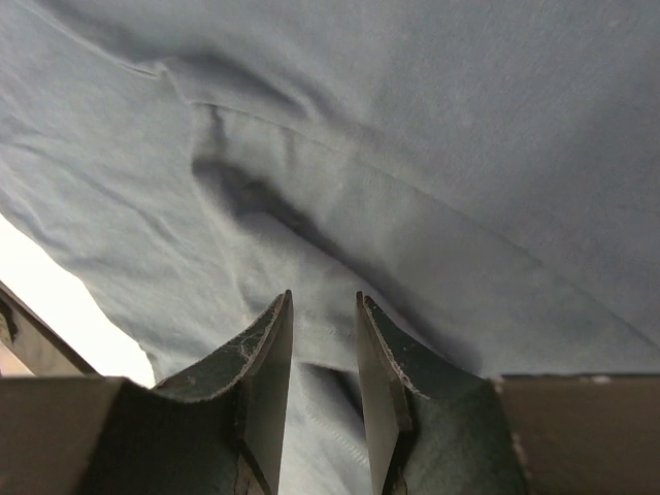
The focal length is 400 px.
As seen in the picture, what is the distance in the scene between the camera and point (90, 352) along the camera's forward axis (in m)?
0.38

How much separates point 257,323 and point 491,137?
8.7 centimetres

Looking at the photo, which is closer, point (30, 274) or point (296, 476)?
point (296, 476)

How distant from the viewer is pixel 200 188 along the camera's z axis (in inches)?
6.40

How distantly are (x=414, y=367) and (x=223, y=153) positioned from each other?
0.12 metres

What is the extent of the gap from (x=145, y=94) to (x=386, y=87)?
0.400ft

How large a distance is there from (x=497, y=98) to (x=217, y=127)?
0.11 meters

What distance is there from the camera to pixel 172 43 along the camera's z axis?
16.6 centimetres

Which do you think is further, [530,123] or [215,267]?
[215,267]

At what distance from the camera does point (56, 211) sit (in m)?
0.28

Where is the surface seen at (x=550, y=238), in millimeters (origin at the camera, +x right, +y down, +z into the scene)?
(67, -3, 121)

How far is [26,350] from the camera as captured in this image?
490 millimetres

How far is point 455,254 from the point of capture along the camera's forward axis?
0.14 metres

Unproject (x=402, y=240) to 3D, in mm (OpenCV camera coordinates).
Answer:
(27, -3, 149)

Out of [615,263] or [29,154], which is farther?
[29,154]

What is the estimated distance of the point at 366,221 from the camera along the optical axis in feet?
0.50

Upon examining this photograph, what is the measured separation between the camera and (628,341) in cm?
12.2

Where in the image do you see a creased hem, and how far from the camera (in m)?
(259, 206), 0.171 m
